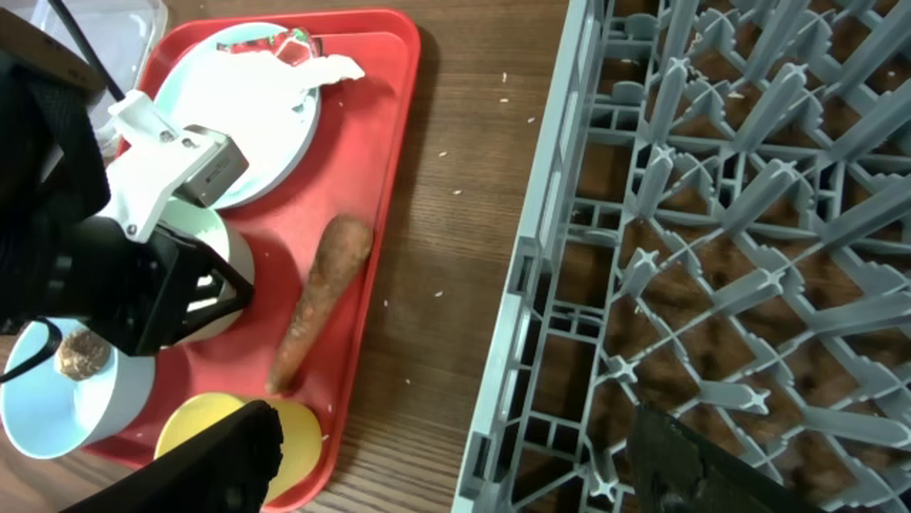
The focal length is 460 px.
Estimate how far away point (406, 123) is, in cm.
38.2
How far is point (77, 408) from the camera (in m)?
0.396
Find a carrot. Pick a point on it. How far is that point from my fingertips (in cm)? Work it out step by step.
Where the fingertips would meet: pixel (450, 425), depth ~ 9.5 cm
Carrot: pixel (346, 241), depth ~ 33.0 cm
Ahead = object depth - fingertip depth = 33.0 - 9.5 = 23.5 cm
Right of the fingertips ~ -7.4 cm
Down from the fingertips ~ -4.5 cm
Straight-line distance = sqrt(ahead**2 + right**2 + down**2) = sqrt(23.5**2 + (-7.4)**2 + (-4.5)**2) = 25.0 cm
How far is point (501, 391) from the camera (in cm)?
22.0
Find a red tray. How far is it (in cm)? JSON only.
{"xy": [343, 177], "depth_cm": 38.5}
